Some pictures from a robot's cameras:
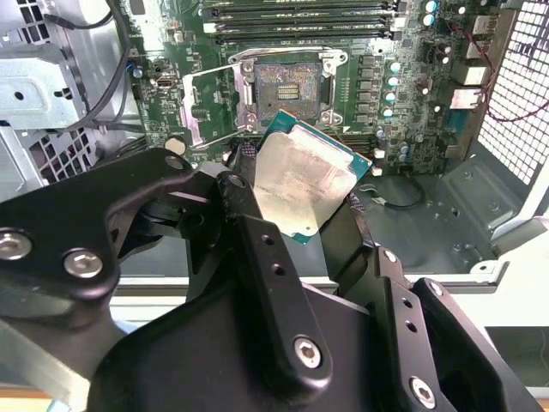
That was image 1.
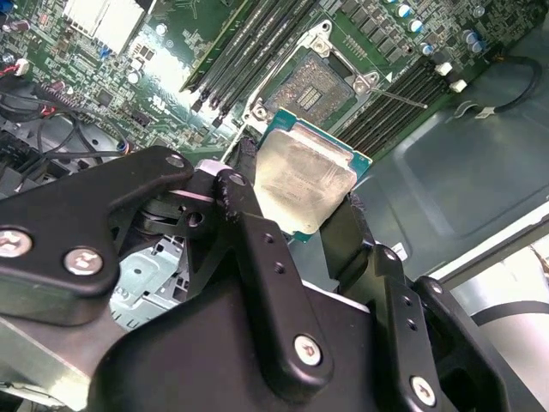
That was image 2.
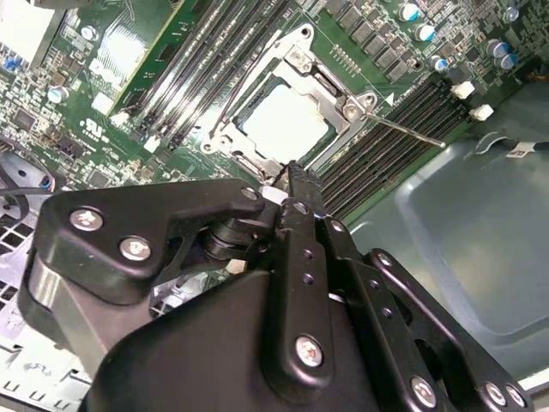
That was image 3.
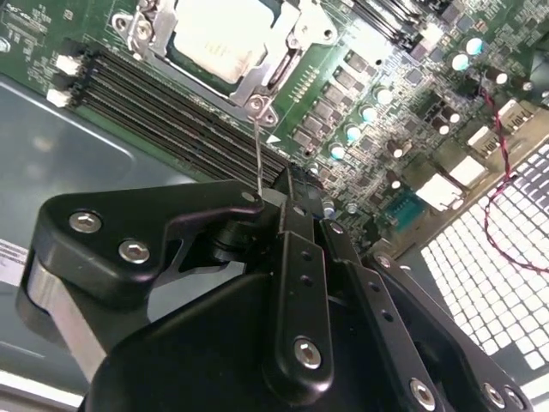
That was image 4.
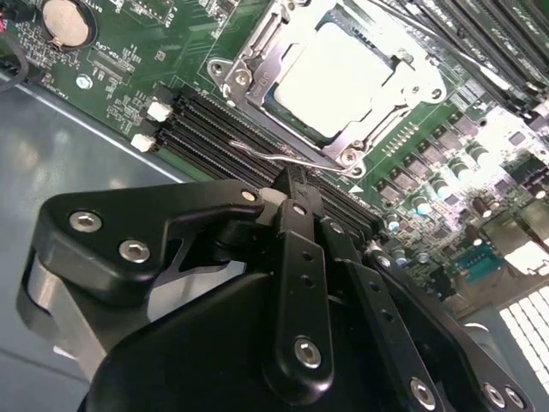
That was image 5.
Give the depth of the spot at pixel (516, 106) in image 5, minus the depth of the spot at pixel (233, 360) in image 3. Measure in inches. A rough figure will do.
4
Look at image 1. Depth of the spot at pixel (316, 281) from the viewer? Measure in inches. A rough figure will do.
9
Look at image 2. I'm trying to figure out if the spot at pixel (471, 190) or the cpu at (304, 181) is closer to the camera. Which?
cpu at (304, 181)
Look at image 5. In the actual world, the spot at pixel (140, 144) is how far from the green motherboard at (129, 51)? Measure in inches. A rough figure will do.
2
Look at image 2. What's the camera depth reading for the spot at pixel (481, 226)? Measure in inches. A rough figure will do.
8
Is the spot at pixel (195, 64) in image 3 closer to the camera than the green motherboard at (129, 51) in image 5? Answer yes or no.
no
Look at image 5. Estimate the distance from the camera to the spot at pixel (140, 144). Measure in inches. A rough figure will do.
7
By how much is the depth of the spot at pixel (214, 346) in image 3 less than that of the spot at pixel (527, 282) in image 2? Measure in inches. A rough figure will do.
11
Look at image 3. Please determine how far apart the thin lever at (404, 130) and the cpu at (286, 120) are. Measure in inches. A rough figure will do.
3
